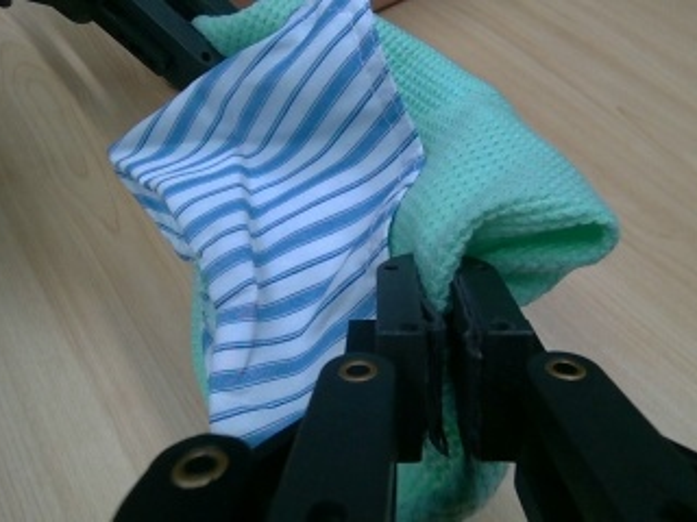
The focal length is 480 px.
Let me know whether the point at (486, 203) is farther from the camera than 150 mm.
A) No B) Yes

A)

Let me know whether the point at (443, 479) is farther from the camera than 60 mm.
A) Yes B) No

A)

Let me know whether the point at (451, 475) is farther from the camera than 200 mm.
A) Yes B) No

B)

